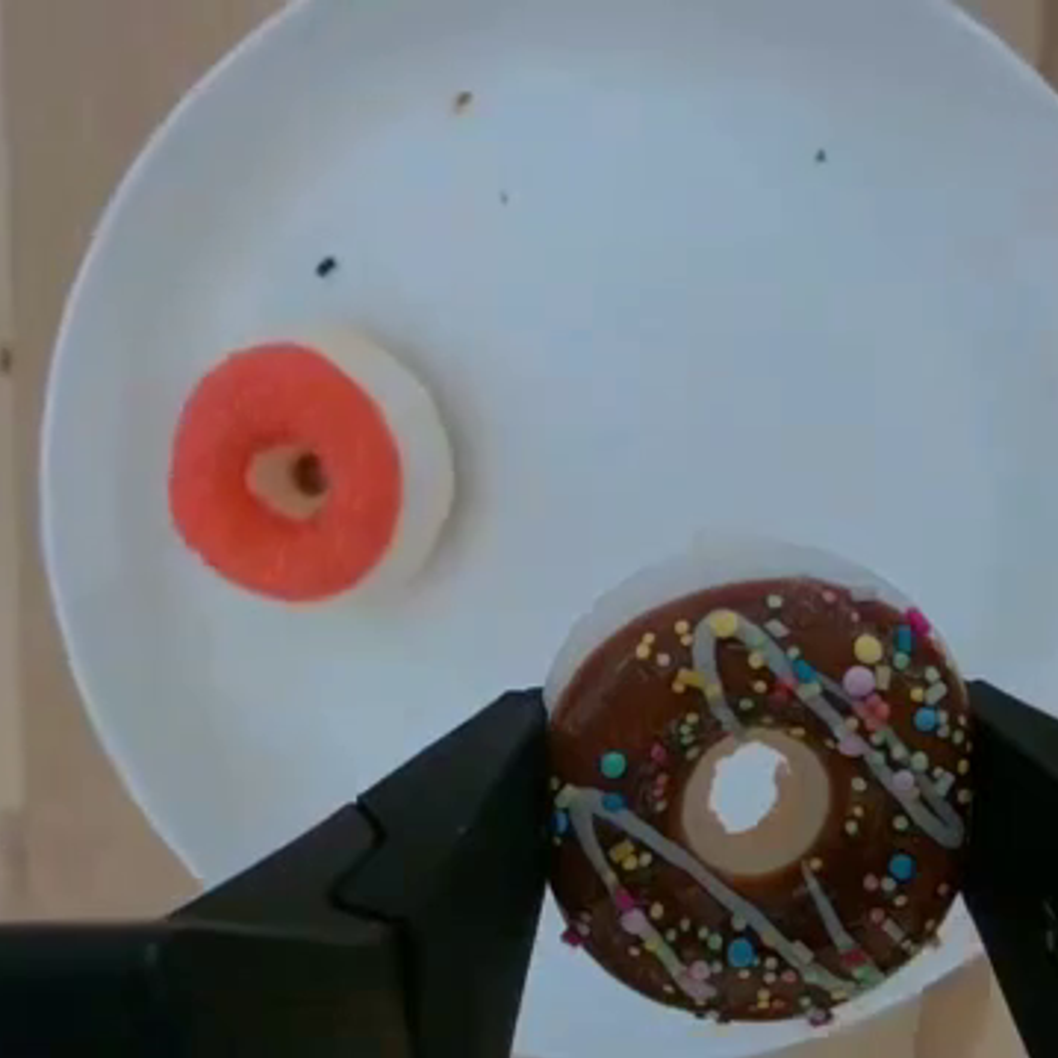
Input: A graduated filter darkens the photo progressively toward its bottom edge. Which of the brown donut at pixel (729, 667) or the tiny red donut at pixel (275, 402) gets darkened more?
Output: the brown donut
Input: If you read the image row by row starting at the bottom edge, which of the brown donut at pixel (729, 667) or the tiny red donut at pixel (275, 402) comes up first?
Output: the brown donut
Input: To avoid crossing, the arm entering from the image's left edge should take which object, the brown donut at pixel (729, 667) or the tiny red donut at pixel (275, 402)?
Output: the tiny red donut
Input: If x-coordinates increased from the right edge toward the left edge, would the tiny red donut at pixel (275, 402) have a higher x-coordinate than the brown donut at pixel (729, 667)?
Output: yes
